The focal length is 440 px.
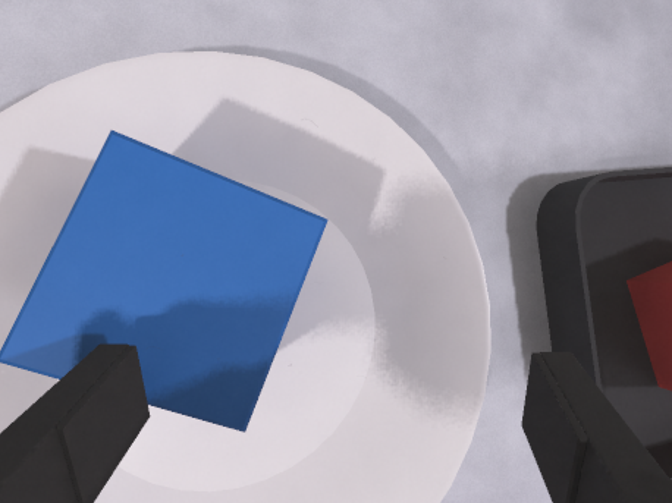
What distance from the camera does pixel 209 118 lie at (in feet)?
0.574

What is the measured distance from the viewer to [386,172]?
187 mm

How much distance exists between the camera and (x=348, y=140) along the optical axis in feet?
0.602

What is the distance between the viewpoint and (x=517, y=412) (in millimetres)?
217

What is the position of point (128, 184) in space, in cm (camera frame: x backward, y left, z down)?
(-11.7, 5.4, -1.8)

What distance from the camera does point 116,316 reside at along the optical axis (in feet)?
0.382

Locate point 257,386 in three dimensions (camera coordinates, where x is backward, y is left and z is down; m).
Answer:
(-0.124, 0.021, 0.036)

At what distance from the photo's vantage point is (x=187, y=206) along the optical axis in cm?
12.0

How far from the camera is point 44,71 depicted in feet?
0.575

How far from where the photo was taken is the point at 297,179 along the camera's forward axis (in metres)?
0.189

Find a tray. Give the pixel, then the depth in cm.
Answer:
(643, 244), 23.2 cm

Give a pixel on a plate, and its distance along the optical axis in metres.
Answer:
(339, 367), 0.195 metres

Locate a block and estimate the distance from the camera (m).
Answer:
(169,282), 0.119 m
